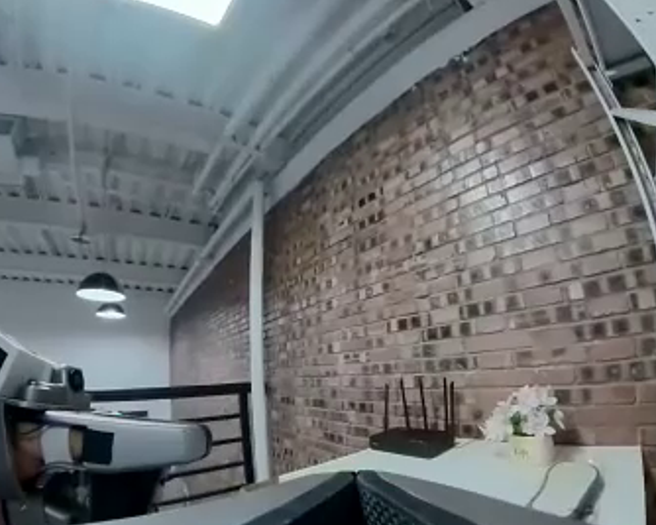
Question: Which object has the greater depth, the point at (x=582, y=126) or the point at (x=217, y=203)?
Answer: The point at (x=217, y=203) is further away.

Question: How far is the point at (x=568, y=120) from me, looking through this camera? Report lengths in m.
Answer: 0.80 m from the camera.

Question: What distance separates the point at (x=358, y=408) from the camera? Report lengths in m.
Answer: The point at (x=358, y=408) sits about 1.31 m away.

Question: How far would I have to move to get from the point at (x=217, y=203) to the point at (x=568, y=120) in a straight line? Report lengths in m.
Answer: About 2.68 m.

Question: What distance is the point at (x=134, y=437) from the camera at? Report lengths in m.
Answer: It's roughly 0.14 m from the lens.

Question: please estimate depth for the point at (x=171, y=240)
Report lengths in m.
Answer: That's 3.68 m.

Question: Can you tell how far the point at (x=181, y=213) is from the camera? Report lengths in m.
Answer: I'd say 3.67 m.

